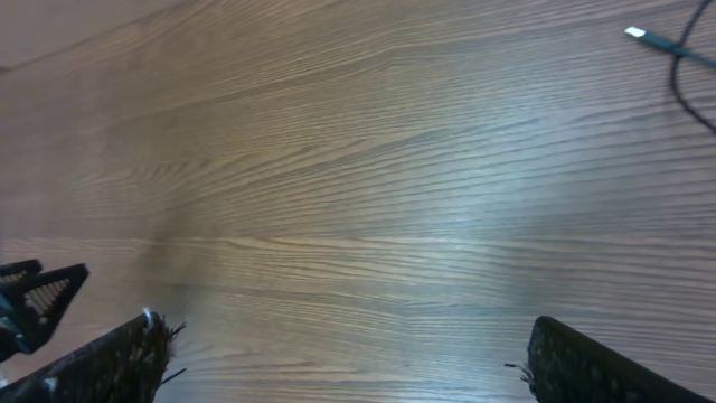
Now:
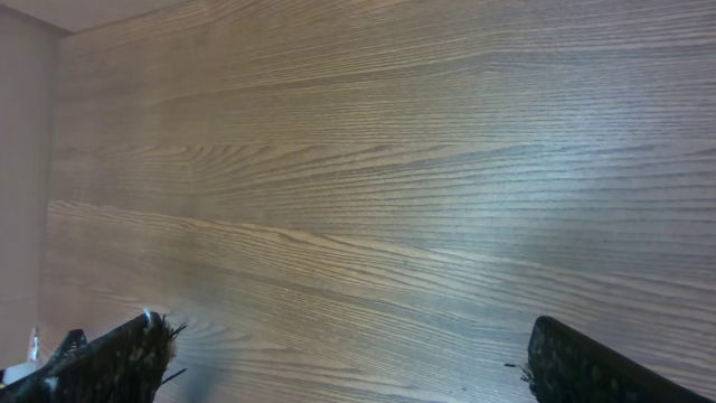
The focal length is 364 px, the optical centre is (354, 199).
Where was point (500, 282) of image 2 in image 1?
[426, 261]
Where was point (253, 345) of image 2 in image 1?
[214, 353]
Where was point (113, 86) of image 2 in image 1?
[55, 118]
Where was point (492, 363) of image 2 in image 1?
[428, 337]
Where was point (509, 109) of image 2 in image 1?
[415, 99]
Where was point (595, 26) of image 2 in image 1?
[478, 16]
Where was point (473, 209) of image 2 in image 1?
[395, 196]
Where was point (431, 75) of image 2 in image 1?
[344, 75]
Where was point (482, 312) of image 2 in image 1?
[414, 291]
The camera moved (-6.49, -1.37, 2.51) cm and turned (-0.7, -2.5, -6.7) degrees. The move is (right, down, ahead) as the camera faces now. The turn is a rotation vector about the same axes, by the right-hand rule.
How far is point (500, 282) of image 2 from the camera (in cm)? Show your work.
Match in image 1: (426, 261)
Lens distortion: small
Without the rotation = (426, 261) rotated by (0.7, 2.5, 6.7) degrees = (435, 266)
Parallax in x = 435 - 500 = -65 px
Pixels from centre = 435 - 354 = 81 px
Depth = (focal length * move right - pixels from centre * move ahead) / parallax = (364 * (-6.49) - 81 * 2.51) / (-65) = (-2362.36 - 203.31) / (-65) = -2565.67 / (-65) = 39.5 cm
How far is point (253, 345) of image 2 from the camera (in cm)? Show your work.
Match in image 1: (214, 353)
Lens distortion: small
Without the rotation = (214, 353) rotated by (0.7, 2.5, 6.7) degrees = (216, 329)
Parallax in x = 216 - 253 = -37 px
Pixels from centre = 216 - 354 = -138 px
Depth = (focal length * move right - pixels from centre * move ahead) / parallax = (364 * (-6.49) - (-138) * 2.51) / (-37) = (-2362.36 - (-346.38)) / (-37) = -2015.98 / (-37) = 54.5 cm
